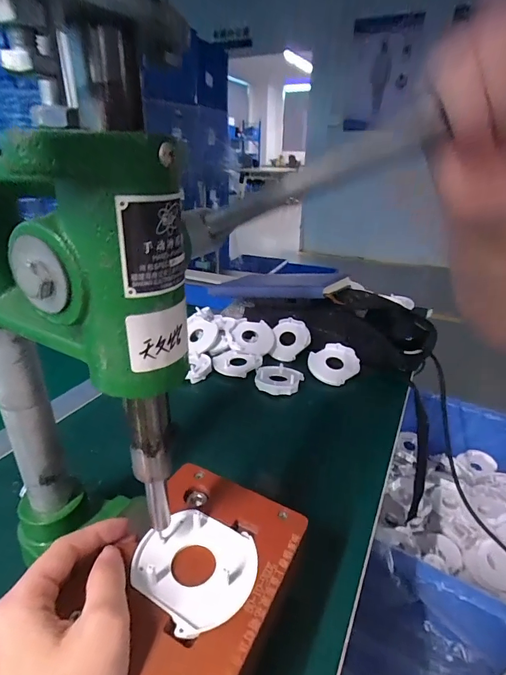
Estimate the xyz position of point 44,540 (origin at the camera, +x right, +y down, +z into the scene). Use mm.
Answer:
(-148, 144, 267)

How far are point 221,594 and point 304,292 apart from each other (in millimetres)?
435

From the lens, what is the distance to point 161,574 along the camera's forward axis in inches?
8.38

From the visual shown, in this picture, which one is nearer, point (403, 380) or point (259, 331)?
point (403, 380)

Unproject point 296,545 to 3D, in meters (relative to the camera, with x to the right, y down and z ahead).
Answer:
(0.026, 0.126, 0.228)

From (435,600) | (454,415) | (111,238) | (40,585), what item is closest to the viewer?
(111,238)

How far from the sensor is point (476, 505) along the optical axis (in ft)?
2.25

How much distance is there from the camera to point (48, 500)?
268mm

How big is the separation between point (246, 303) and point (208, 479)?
434 millimetres

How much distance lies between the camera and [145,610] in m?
0.19

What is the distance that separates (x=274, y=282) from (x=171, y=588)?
45.8 cm

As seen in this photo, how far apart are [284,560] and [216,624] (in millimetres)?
50

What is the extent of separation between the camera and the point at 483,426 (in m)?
0.75

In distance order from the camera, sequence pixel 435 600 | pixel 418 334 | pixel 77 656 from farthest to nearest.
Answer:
pixel 418 334 → pixel 435 600 → pixel 77 656

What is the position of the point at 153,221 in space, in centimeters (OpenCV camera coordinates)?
(-3.5, -4.0, 13.0)

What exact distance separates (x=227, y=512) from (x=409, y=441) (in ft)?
2.29

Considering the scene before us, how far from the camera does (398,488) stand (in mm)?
680

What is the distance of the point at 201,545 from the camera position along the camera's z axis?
0.23m

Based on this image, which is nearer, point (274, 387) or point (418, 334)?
point (274, 387)

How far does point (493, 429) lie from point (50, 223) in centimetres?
85.7

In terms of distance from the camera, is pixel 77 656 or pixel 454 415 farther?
pixel 454 415

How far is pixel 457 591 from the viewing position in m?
0.44

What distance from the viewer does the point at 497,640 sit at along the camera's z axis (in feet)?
1.40
